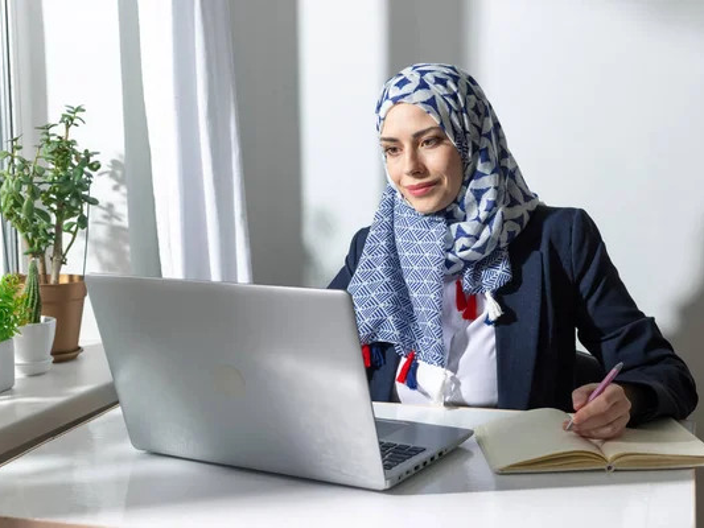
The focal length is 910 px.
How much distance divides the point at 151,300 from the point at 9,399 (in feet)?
1.88

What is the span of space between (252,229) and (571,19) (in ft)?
3.20

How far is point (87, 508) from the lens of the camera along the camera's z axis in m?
1.01

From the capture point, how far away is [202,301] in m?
1.04

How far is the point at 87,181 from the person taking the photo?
73.5 inches

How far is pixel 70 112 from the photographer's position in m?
1.96

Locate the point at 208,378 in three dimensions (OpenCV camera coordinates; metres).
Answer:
(-0.17, 0.14, 1.08)

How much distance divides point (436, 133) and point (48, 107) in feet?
3.08

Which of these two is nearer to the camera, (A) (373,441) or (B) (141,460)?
(A) (373,441)

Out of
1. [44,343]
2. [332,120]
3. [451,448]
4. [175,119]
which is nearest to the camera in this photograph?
[451,448]

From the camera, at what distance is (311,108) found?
2386 millimetres

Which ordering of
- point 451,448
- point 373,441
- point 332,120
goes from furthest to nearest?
point 332,120 → point 451,448 → point 373,441

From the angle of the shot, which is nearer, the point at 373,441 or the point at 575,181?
the point at 373,441

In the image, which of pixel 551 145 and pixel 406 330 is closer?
pixel 406 330

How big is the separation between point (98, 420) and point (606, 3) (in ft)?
4.97

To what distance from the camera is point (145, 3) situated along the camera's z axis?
201cm

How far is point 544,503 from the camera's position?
1.00 meters

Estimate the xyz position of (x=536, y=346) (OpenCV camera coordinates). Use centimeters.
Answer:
(34, 15, 167)

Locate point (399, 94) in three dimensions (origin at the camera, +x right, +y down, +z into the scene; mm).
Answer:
(91, -326, 1743)

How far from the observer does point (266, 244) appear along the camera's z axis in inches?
96.8

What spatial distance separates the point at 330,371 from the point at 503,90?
141 cm

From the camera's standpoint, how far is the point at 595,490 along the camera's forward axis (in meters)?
1.05

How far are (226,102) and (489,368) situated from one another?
0.93 metres
